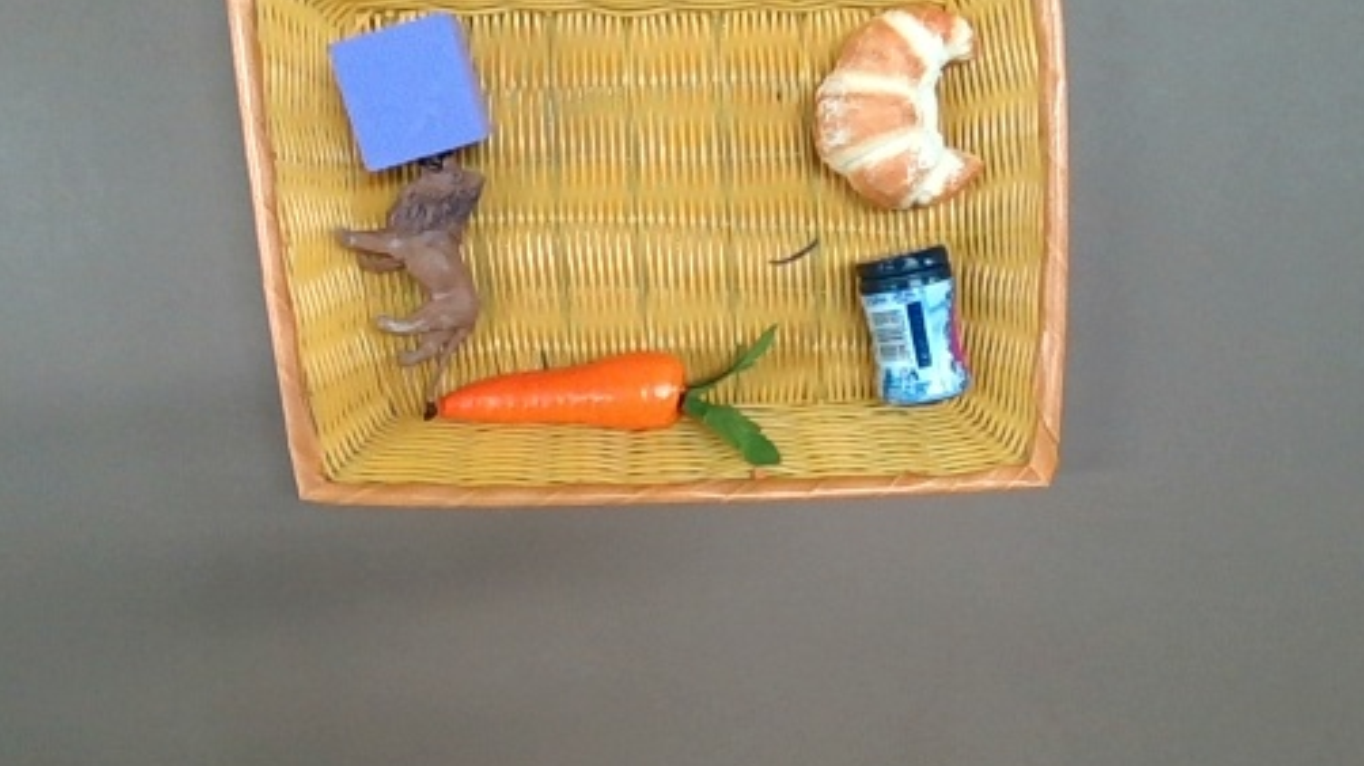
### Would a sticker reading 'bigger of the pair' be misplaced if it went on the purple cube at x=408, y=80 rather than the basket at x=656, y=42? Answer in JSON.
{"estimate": "yes"}

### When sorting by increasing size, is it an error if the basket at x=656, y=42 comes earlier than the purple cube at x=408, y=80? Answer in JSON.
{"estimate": "yes"}

